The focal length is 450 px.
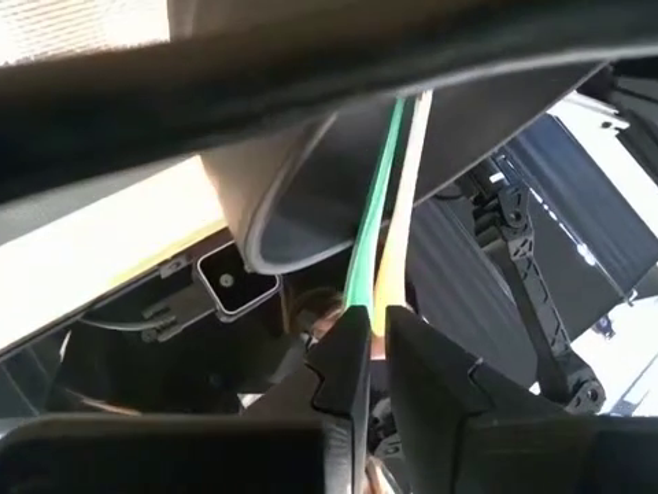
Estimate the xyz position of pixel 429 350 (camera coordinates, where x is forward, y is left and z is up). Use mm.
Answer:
(78, -18, -18)

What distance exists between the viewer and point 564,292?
2.329 m

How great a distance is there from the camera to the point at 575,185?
8.266 feet

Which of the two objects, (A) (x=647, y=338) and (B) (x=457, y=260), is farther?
(A) (x=647, y=338)

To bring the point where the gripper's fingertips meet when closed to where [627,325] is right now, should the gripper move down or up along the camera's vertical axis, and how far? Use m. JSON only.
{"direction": "down", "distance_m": 0.425}

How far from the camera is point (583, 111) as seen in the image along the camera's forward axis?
449 mm

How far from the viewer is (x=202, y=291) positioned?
297 millimetres

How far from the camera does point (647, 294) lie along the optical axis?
2.498 m

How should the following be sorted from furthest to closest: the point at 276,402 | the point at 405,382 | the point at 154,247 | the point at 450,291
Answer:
the point at 450,291 → the point at 154,247 → the point at 405,382 → the point at 276,402

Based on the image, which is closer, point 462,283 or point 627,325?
point 462,283

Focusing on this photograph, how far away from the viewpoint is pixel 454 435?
0.199 ft

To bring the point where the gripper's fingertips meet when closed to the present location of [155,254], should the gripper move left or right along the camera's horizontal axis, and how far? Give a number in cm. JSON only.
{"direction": "left", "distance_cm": 11.5}

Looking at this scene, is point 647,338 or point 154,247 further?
point 647,338

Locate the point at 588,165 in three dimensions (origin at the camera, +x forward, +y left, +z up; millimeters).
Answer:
(2575, -1535, 482)

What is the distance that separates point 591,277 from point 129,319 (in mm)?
2619

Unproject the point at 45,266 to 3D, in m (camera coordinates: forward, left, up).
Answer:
(0.196, 0.124, -0.009)

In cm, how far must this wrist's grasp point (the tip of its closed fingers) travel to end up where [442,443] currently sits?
4.4

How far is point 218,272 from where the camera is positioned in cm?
29.9

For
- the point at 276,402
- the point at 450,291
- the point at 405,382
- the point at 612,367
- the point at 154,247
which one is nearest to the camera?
the point at 276,402

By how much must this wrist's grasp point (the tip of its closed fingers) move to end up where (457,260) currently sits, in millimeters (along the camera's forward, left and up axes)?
(2065, -620, -44)

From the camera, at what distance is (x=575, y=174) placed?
2537 millimetres

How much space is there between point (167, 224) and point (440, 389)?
0.202m

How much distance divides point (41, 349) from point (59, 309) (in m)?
0.053

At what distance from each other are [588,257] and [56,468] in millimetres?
2778

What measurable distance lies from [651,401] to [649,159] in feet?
8.913

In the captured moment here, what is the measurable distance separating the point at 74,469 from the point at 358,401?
0.039m

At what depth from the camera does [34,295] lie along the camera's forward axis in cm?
21.3
